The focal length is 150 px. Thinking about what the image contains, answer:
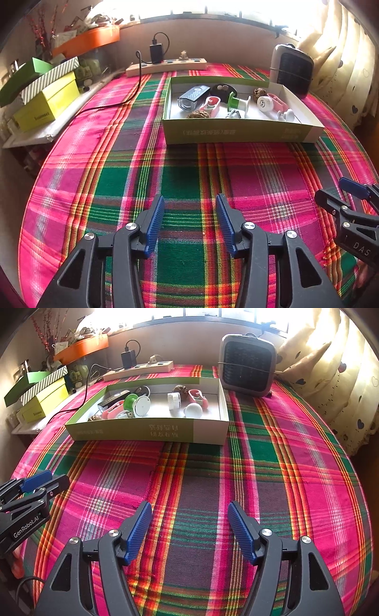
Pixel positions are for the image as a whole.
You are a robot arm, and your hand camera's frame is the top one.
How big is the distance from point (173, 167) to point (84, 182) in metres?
0.110

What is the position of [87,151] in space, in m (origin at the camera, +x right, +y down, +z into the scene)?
(-0.146, -0.014, 0.170)

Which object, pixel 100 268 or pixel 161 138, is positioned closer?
pixel 100 268

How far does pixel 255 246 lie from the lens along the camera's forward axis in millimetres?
59

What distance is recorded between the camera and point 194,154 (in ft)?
0.531

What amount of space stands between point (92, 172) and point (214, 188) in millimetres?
142

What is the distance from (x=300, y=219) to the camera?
0.106m

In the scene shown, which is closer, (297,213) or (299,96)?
(297,213)

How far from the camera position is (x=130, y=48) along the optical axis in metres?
0.446

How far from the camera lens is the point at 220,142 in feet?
0.565

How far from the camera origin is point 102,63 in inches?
15.30

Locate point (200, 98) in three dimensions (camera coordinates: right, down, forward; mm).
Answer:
(17, -98, 212)

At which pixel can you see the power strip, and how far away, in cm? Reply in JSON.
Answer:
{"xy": [165, 66], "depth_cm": 36.8}

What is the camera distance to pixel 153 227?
81 millimetres

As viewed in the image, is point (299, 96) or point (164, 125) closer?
point (164, 125)

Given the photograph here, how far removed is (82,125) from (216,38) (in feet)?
1.843

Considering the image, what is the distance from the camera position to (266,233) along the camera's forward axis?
0.067 meters

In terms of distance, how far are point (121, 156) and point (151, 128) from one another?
0.059 m

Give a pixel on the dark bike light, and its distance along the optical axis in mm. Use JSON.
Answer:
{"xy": [193, 97], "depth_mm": 200}
